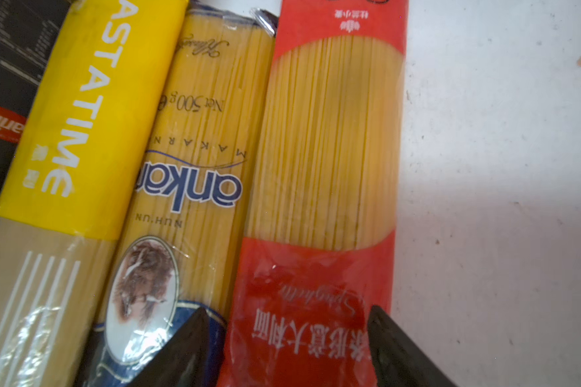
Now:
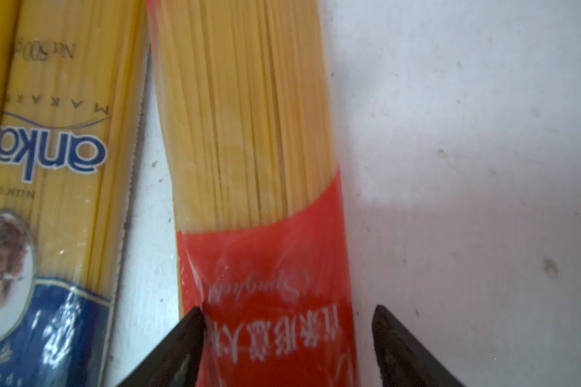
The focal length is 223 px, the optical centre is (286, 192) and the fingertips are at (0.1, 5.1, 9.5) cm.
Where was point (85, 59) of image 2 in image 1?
[229, 113]
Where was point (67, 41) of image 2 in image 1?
[216, 97]
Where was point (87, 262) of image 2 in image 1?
[221, 288]
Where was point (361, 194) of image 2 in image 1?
[453, 235]
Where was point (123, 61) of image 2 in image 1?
[260, 116]
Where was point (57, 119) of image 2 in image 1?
[204, 160]
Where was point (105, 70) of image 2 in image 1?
[245, 122]
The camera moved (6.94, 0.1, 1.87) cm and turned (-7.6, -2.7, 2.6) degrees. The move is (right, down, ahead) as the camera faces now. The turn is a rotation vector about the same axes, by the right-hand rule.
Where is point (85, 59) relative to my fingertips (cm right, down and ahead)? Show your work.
Match in image 1: (229, 113)
Lens distortion: small
With the camera's turn undone = (229, 113) rotated by (7.6, 2.7, -2.6) degrees = (233, 82)
Shift in x = 233 - 85 = 148 px
Pixels from centre = 233 - 286 = -53 px
Depth = (focal length * move right - pixels from centre * move ahead) / shift = (223 * 6.94 - (-53) * 1.87) / 148 = (1547.62 - (-99.11)) / 148 = 1646.73 / 148 = 11.1 cm
Right of the camera ≈ -10.0 cm
Down from the camera ≈ -6.2 cm
From the fingertips = (right, down, depth) - fingertips = (-10.0, -6.2, 11.1) - (0.1, 5.1, 9.5) = (-10.1, -11.3, 1.6) cm
If I closed now, would that point be between the fingertips? no
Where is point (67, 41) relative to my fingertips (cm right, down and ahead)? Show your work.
Match in image 1: (216, 97)
Lens distortion: small
With the camera's turn undone = (216, 97) rotated by (7.6, 2.7, -2.6) degrees = (218, 65)
Shift in x = 218 - 67 = 151 px
Pixels from centre = 218 - 286 = -68 px
Depth = (focal length * move right - pixels from centre * move ahead) / shift = (223 * 6.94 - (-68) * 1.87) / 151 = (1547.62 - (-127.16)) / 151 = 1674.78 / 151 = 11.1 cm
Right of the camera ≈ -11.0 cm
Down from the camera ≈ -7.1 cm
From the fingertips = (right, down, depth) - fingertips = (-11.0, -7.1, 11.1) - (0.1, 5.1, 9.5) = (-11.1, -12.2, 1.6) cm
If I closed now, would that point be between the fingertips? no
